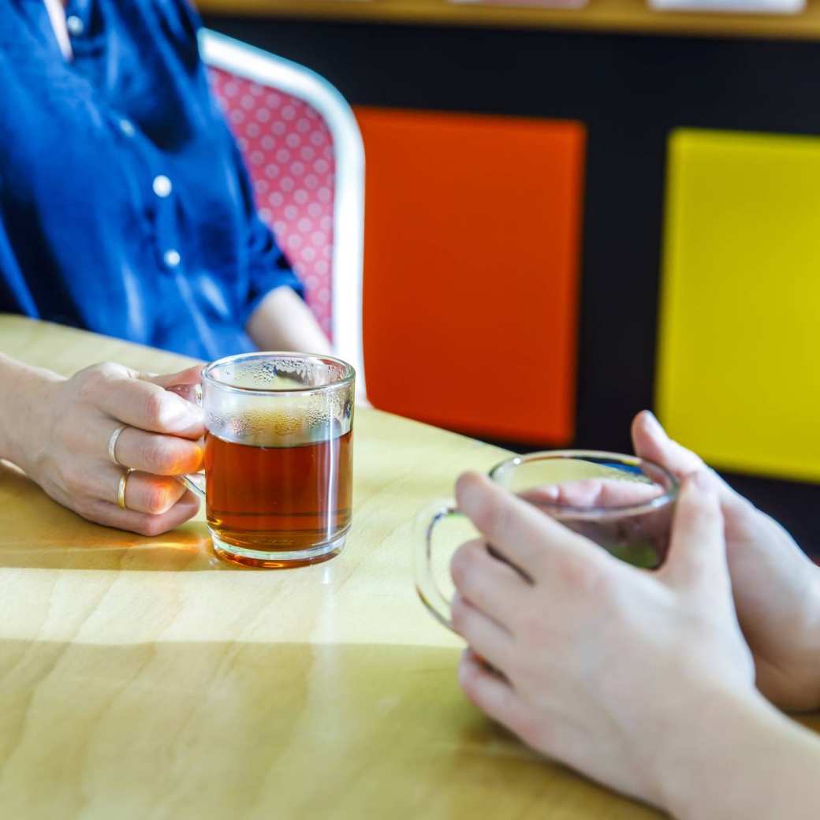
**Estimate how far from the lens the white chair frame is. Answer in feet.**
7 ft.

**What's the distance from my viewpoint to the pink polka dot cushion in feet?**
7 ft.

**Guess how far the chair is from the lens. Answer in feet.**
7 ft.

